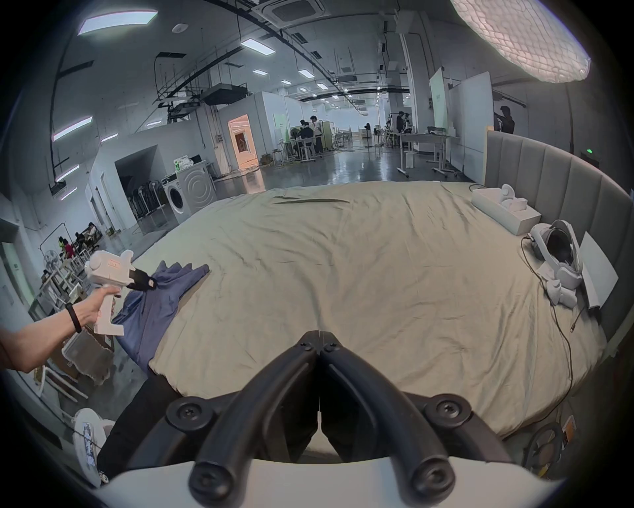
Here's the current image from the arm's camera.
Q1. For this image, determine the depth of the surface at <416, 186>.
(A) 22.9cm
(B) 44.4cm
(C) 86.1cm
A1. C

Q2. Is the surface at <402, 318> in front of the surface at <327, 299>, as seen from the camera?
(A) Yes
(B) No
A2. A

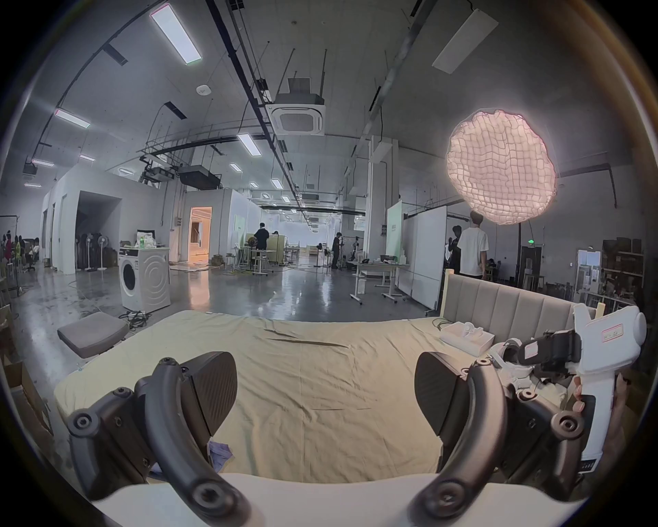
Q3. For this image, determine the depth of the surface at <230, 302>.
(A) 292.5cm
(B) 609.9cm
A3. A

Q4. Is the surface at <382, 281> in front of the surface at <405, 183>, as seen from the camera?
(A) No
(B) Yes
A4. B

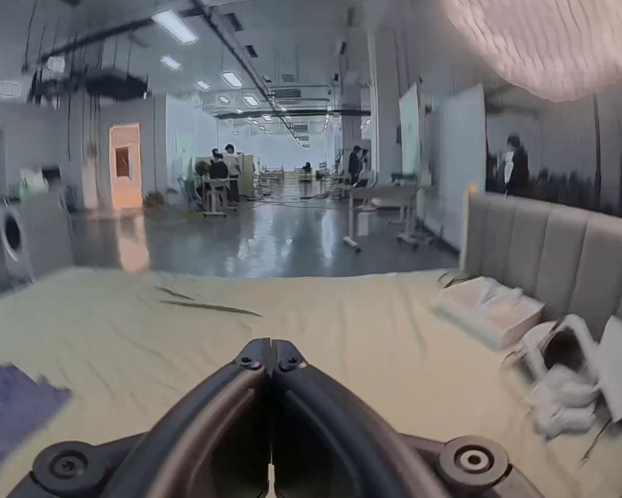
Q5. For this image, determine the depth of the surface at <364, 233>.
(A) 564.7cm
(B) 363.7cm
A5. B

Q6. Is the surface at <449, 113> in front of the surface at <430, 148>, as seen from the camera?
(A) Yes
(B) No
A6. A

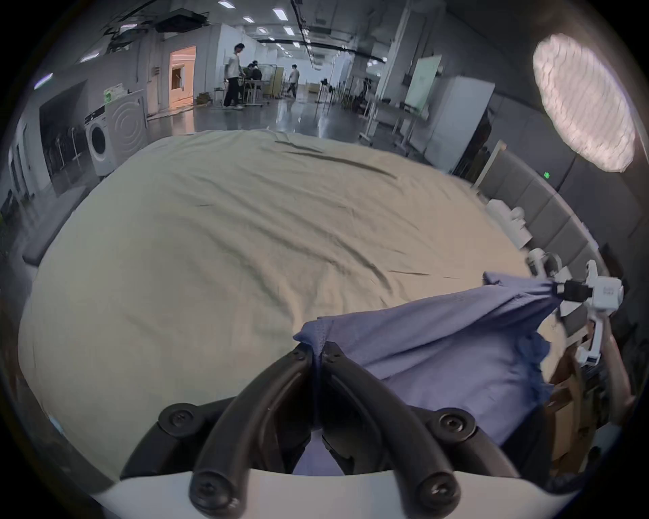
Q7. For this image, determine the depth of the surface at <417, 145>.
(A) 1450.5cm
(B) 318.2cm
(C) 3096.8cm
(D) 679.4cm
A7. B

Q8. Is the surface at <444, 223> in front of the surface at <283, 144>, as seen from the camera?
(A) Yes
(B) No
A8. A

